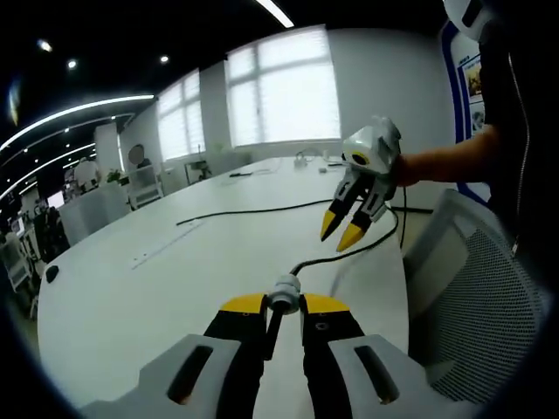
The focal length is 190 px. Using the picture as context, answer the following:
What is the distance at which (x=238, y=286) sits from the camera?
0.301 meters

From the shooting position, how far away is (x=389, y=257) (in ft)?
1.049

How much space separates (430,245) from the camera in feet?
0.813

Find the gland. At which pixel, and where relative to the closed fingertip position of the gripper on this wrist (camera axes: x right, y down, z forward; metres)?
[284, 291], offset (-0.002, -0.006, -0.001)

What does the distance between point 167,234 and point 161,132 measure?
456.4 centimetres

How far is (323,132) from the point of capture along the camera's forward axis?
90.24 inches

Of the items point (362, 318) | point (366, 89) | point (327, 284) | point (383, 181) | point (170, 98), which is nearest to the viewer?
point (362, 318)

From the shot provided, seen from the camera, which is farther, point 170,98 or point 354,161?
point 170,98

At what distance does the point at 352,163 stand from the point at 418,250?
0.210 m

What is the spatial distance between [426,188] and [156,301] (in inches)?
105.45

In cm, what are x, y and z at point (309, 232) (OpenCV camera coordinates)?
(6.7, 5.4, 45.6)

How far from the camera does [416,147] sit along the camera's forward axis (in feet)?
5.742

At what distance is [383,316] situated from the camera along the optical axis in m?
0.205

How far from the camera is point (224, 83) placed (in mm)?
2510

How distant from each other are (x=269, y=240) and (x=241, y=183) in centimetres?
65.9

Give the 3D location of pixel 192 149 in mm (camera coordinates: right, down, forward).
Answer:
(-1880, -1281, 3385)

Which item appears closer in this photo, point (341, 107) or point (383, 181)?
point (383, 181)

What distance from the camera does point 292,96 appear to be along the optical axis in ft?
7.366
